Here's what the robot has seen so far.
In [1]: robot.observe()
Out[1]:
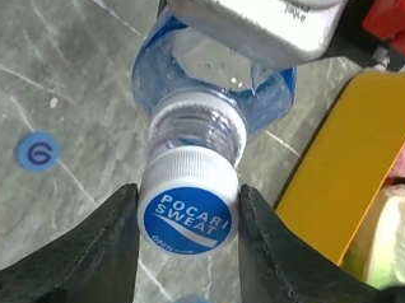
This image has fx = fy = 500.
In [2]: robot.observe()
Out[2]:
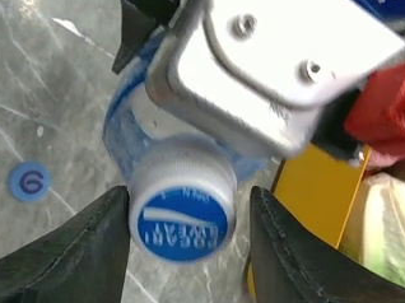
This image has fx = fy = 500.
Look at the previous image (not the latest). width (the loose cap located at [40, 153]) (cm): 3.4
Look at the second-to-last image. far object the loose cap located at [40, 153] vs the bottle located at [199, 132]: loose cap
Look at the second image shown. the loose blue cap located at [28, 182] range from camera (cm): 39.7
